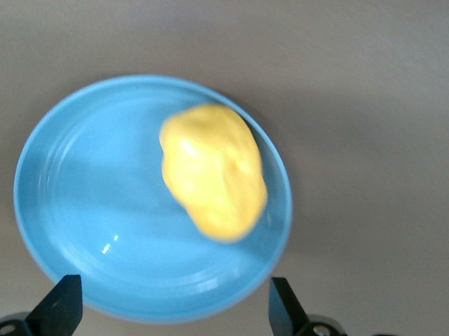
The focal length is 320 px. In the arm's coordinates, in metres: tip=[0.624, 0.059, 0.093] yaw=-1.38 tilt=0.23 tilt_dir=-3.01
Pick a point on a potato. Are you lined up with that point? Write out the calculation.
Potato: at (212, 170)
Spot straight below the gripper: (186, 205)
Gap right in the picture ≈ 0.019 m
Gap up in the picture ≈ 0.048 m
Picture right, in the arm's axes = (cos(yaw), sin(yaw)) = (cos(-1.38), sin(-1.38)) = (0.190, -0.982)
Picture up, in the arm's axes = (-sin(yaw), cos(yaw)) = (0.982, 0.190)
Move = gap right × picture right + gap up × picture up = 0.019 × (0.190, -0.982) + 0.048 × (0.982, 0.190) = (0.051, -0.010) m
New position = tip + move = (0.624, 0.059) + (0.051, -0.010) = (0.675, 0.049) m
Length of the move = √(0.051² + (-0.010)²) = 0.052 m
Lined up (within 0.02 m)? 0.052 ≥ 0.02, so no
